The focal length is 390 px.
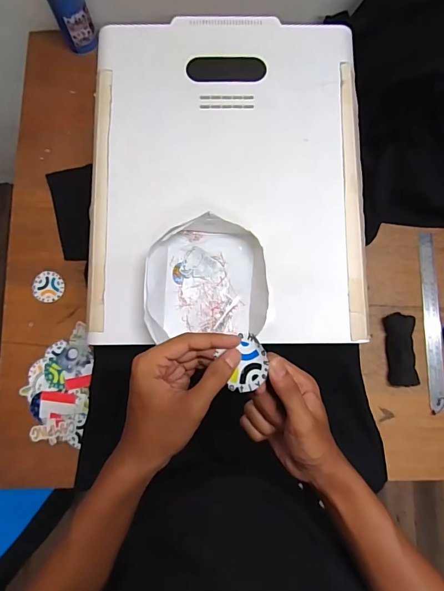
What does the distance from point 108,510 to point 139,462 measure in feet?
0.151

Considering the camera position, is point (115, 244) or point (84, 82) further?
point (84, 82)

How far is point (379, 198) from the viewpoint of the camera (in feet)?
2.295

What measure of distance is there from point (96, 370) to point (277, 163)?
43.4cm

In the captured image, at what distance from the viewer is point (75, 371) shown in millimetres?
675

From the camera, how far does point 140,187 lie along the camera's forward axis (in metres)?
0.571

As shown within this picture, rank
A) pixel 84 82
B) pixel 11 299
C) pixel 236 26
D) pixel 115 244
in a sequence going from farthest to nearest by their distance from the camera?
pixel 84 82
pixel 11 299
pixel 236 26
pixel 115 244

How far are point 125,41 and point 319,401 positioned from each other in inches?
23.75

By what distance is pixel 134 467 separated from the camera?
32.3cm

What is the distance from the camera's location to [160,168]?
1.890 ft

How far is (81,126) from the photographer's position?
0.774m

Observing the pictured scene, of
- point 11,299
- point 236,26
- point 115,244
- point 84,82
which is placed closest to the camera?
point 115,244

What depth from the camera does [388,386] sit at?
0.691 metres

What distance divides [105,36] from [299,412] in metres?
0.640

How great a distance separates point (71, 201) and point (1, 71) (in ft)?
4.695

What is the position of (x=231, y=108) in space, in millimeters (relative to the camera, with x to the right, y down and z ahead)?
(15, -287, 592)

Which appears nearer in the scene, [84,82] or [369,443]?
[369,443]

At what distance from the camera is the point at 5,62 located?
5.595 feet

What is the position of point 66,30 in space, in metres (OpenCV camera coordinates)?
(-0.302, -0.515, 0.748)

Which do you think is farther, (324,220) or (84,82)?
(84,82)

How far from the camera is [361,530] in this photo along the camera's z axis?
364 millimetres

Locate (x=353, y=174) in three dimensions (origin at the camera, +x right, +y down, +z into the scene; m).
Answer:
(0.197, -0.181, 0.577)

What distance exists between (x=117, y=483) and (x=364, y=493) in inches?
9.10
